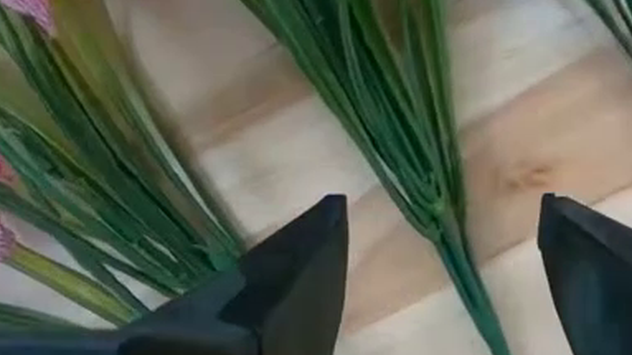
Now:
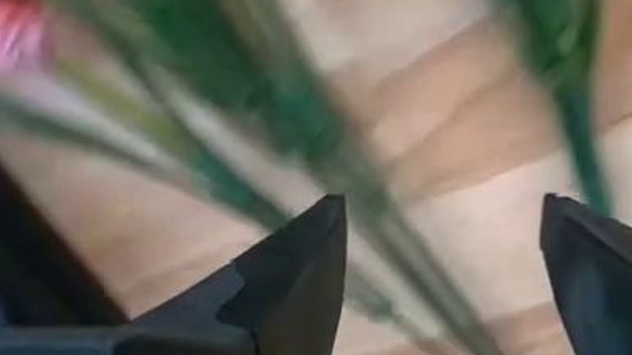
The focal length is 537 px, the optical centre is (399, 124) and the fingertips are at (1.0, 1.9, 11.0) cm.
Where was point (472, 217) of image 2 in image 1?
[383, 347]
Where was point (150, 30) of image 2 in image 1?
[91, 212]
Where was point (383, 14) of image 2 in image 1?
[292, 186]
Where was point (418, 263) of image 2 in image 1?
out of view
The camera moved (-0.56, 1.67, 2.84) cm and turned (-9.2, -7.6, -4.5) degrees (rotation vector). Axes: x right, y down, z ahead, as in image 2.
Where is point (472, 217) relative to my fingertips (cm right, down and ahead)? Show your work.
In image 1: (383, 347)
Lens distortion: small
Without the rotation = (383, 347) rotated by (9.2, 7.6, 4.5) degrees = (440, 253)
Disparity in y = 253 - 217 = 36 px
Pixels from centre = 253 - 124 = 129 px
Depth = (focal length * move down - pixels from centre * move ahead) / disparity = (537 * 1.67 - 129 * 2.84) / 36 = (896.79 - 366.36) / 36 = 530.43 / 36 = 14.7 cm
Right of the camera = (x - centre x) * depth / focal length = (472 - 399) * 14.7 / 537 = 2.0 cm
Down from the camera = (y - centre y) * depth / focal length = (217 - 124) * 14.7 / 537 = 2.5 cm
Offset = (right, down, depth) - fingertips = (2.0, 2.5, 14.7) - (1.0, 1.9, 11.0) = (1.0, 0.6, 3.7) cm
Between the fingers? no
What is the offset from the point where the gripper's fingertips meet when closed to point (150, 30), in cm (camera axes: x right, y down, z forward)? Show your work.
In image 1: (91, 212)
Lens distortion: small
Without the rotation = (91, 212) rotated by (9.2, 7.6, 4.5) degrees = (180, 102)
Disparity in y = 102 - 30 = 72 px
Pixels from centre = 102 - 124 = -22 px
Depth = (focal length * move down - pixels from centre * move ahead) / disparity = (537 * 1.67 - (-22) * 2.84) / 72 = (896.79 - (-62.48)) / 72 = 959.27 / 72 = 13.3 cm
Right of the camera = (x - centre x) * depth / focal length = (150 - 399) * 13.3 / 537 = -6.2 cm
Down from the camera = (y - centre y) * depth / focal length = (30 - 124) * 13.3 / 537 = -2.3 cm
Offset = (right, down, depth) - fingertips = (-6.2, -2.3, 13.3) - (1.0, 1.9, 11.0) = (-7.2, -4.2, 2.3) cm
Between the fingers? no
